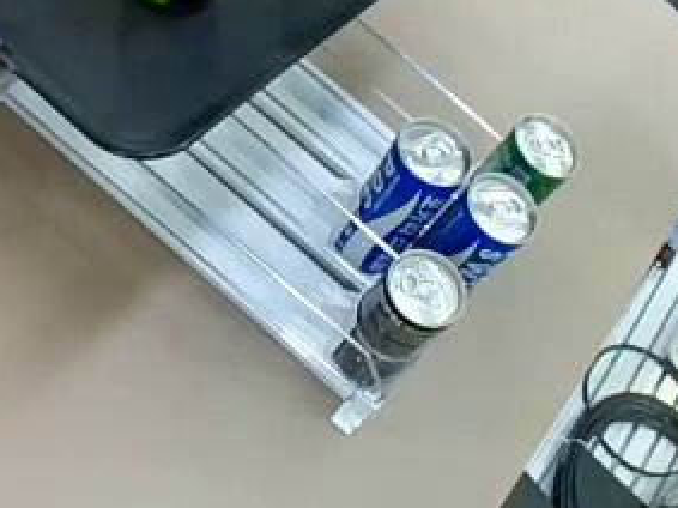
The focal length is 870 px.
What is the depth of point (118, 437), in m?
0.564
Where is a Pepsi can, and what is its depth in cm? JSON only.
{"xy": [425, 164], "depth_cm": 53.0}
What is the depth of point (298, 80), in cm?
69.5
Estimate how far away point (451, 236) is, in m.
0.552
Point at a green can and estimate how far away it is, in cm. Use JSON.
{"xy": [537, 152], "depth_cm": 56.0}
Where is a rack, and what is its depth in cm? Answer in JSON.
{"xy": [250, 204], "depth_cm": 64.1}
